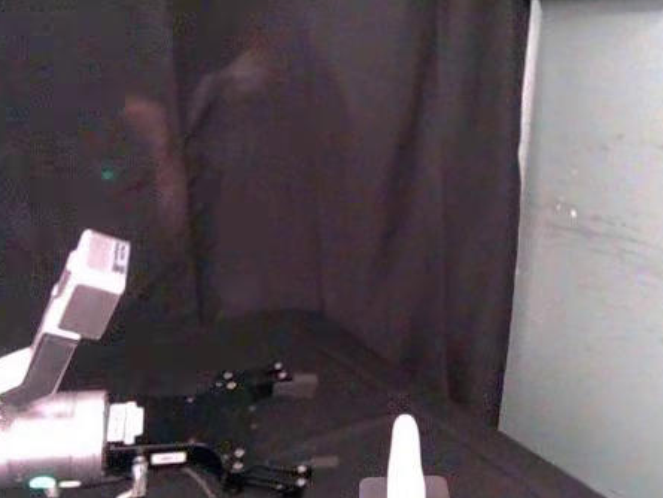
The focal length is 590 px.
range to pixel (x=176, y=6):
28.9 inches
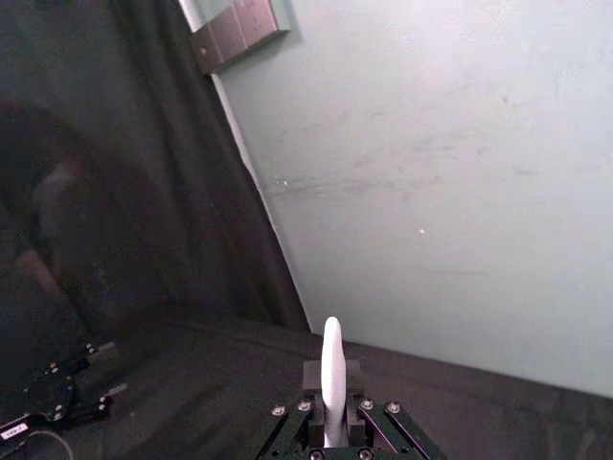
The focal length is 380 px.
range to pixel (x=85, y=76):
31.2 inches
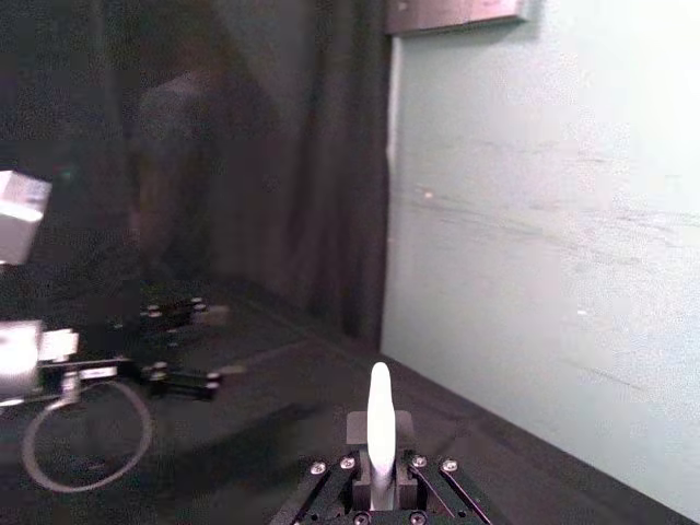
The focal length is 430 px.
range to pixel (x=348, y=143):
34.2 inches
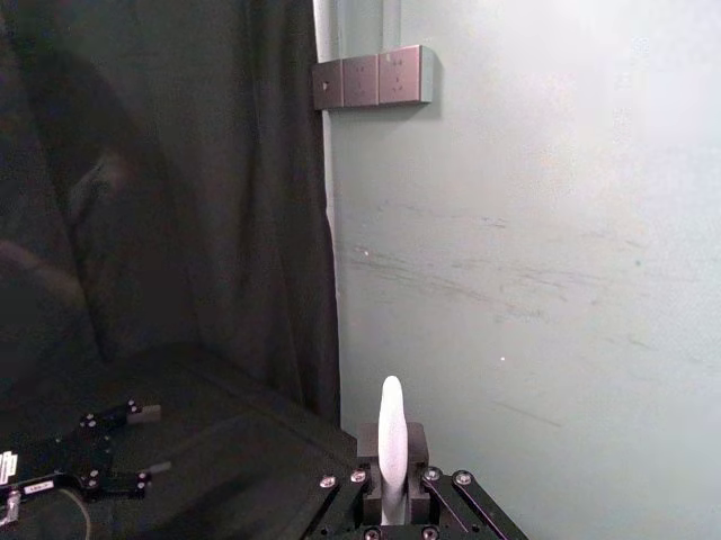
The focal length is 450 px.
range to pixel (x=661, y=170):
22.6 inches
